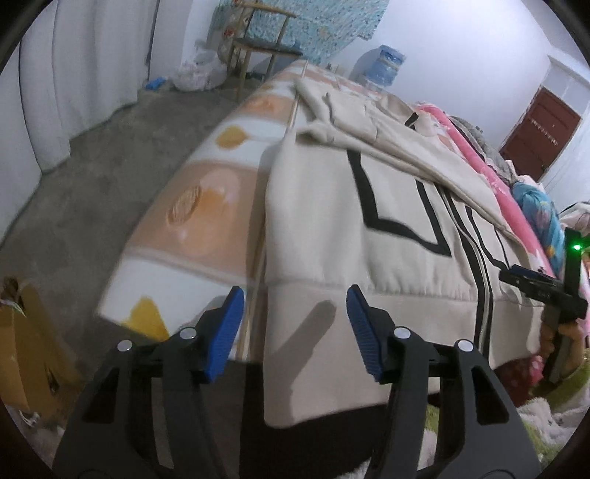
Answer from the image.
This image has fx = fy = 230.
Operator: Guess how far point column 183, row 193 is from the lens. Measure in mm. Number only.
Robot: 148
Operator: Please tell me the depth of point column 464, row 202 as seen from the camera. Measure in mm. Number only.
Robot: 305
Operator: From the camera's point of view, is point column 271, row 415 more than 200 mm away?
Robot: no
